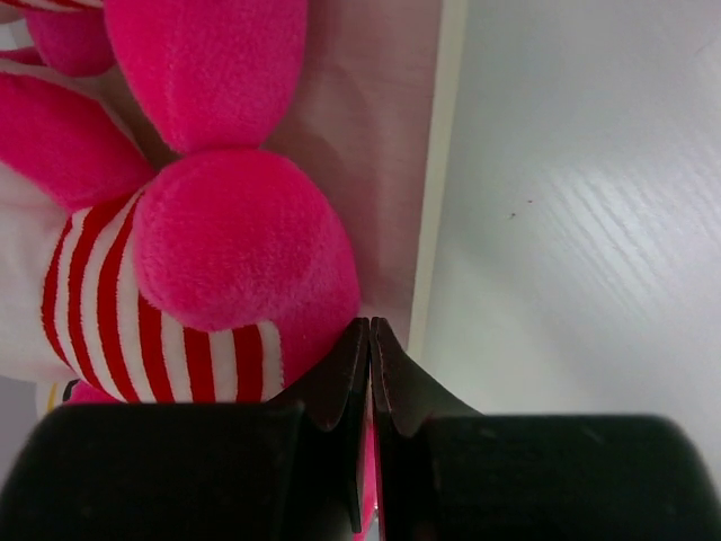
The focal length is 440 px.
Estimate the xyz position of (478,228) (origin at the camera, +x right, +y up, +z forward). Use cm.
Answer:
(4.9, 1.9, 19.4)

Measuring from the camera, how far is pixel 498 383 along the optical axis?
240 mm

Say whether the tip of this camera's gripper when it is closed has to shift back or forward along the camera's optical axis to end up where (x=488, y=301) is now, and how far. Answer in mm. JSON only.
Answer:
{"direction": "forward", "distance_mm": 64}

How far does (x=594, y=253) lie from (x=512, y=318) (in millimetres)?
53

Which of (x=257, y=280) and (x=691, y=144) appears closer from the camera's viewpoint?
(x=257, y=280)

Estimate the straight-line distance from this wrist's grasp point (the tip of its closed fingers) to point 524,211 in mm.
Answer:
82

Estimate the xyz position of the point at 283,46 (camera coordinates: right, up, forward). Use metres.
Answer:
(-0.020, 0.053, 0.104)

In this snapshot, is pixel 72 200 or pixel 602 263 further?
pixel 602 263

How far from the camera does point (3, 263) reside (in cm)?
14.1

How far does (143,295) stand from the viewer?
0.106 metres

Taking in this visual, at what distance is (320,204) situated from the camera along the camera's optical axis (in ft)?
0.385

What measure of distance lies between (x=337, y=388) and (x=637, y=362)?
6.28 inches

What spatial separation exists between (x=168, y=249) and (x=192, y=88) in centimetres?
3.7

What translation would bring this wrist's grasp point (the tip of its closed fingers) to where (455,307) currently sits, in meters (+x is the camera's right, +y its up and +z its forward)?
(0.045, 0.001, 0.077)

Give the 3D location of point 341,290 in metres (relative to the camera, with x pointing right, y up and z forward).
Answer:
(-0.007, -0.005, 0.126)

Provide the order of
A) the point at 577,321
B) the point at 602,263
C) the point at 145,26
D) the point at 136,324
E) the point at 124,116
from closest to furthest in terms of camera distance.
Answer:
the point at 145,26, the point at 136,324, the point at 124,116, the point at 602,263, the point at 577,321

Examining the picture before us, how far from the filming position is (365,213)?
13.6cm

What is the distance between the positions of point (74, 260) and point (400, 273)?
10.0 cm

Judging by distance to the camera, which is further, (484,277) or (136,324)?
(484,277)

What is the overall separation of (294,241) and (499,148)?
0.099m

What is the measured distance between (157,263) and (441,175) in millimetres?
125

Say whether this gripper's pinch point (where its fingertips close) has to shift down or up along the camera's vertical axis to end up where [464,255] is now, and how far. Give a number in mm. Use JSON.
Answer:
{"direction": "up", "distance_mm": 27}

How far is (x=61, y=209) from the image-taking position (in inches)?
5.52

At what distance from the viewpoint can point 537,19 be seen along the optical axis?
0.458 feet

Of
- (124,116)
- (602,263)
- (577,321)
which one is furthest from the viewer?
(577,321)

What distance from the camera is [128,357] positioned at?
12.3 centimetres

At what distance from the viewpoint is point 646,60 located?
0.429 ft
